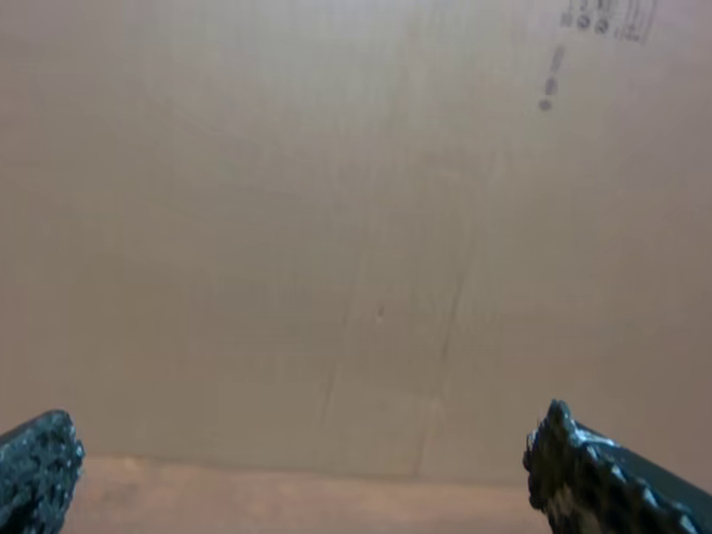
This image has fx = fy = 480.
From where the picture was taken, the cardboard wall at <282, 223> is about 57.4 centimeters away.
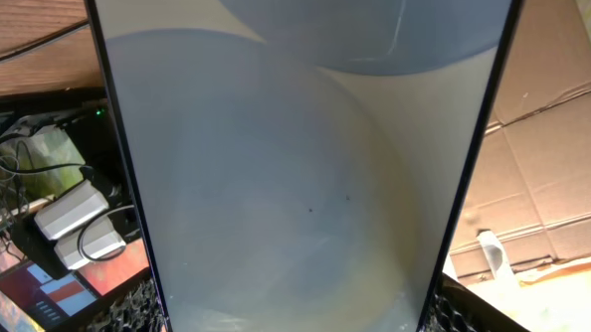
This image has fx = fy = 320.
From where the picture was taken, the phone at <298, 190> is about 7.4 centimeters away.
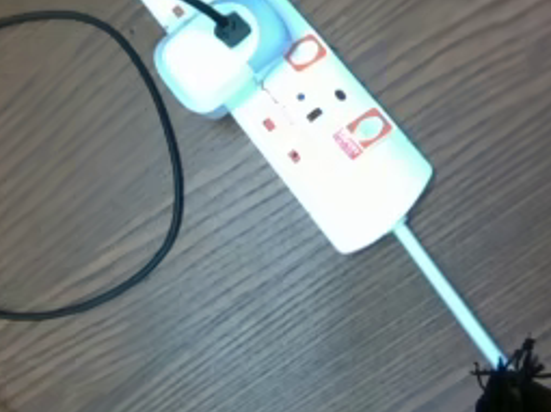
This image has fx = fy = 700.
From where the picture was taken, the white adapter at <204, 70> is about 36.7 centimeters away.
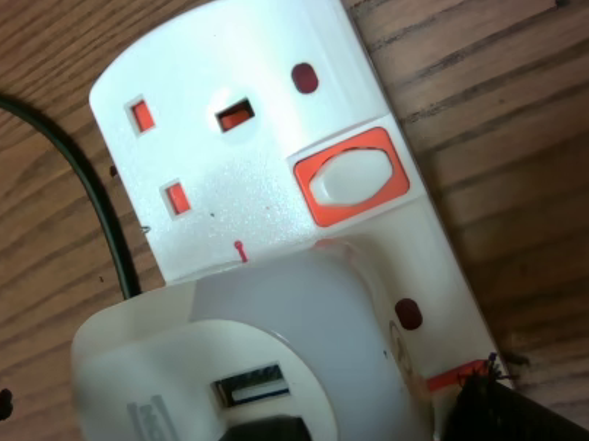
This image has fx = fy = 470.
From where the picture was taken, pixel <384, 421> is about 7.6 centimeters away.
